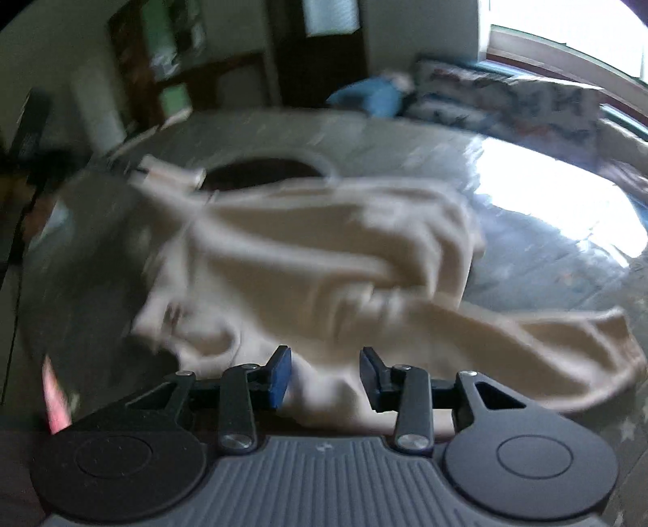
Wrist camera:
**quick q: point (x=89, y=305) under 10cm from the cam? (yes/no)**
No

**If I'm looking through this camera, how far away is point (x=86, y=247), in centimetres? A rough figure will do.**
The camera is separated from point (x=86, y=247) by 35cm.

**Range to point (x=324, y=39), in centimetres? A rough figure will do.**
From the viewpoint of this photo, point (x=324, y=39) is 183cm away.

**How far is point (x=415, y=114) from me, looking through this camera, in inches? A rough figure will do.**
Relative to the camera, point (x=415, y=114) sits at a depth of 54in.

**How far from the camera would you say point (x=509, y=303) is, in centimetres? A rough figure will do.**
The camera is separated from point (x=509, y=303) by 22cm.

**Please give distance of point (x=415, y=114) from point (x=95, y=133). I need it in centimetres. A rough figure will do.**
Taking depth into account, point (x=415, y=114) and point (x=95, y=133) are 388cm apart.

